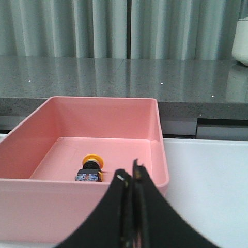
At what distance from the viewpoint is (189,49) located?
1.129 metres

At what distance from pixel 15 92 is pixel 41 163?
22.4cm

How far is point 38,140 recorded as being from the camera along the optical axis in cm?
49.3

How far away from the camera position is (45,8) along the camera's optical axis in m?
1.129

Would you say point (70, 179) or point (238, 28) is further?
point (238, 28)

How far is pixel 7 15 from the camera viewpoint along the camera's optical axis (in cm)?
116.6

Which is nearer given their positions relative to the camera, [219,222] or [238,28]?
[219,222]

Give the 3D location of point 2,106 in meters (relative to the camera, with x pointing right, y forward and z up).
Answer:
(-0.283, 0.601, 0.042)

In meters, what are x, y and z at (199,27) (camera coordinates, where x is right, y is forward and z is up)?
(0.333, 1.120, 0.429)

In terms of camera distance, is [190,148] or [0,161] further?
[190,148]

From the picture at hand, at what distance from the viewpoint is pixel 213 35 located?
1106 millimetres

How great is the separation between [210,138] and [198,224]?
0.943 feet

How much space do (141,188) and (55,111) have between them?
0.508 m

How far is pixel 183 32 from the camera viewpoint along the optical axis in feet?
3.613

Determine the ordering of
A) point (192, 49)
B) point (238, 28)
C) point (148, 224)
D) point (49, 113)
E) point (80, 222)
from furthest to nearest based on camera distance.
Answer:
point (192, 49), point (238, 28), point (49, 113), point (80, 222), point (148, 224)

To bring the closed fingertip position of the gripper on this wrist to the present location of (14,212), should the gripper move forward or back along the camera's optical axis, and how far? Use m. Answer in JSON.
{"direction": "forward", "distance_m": 0.190}

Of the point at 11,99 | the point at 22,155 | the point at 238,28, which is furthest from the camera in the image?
the point at 238,28

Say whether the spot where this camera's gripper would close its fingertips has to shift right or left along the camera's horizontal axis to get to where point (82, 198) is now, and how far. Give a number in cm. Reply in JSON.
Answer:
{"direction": "left", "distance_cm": 5.1}

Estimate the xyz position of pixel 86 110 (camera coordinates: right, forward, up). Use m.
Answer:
(-0.086, 0.574, 0.031)

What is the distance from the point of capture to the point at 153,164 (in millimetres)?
462

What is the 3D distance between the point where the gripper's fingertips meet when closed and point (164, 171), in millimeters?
197

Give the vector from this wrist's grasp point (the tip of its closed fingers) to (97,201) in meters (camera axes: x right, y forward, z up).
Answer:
(-0.034, 0.174, -0.059)

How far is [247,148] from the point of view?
560mm

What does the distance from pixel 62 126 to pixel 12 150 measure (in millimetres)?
196

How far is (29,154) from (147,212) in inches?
16.45

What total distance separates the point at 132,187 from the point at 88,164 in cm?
35.4

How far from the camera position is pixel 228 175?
1.542ft
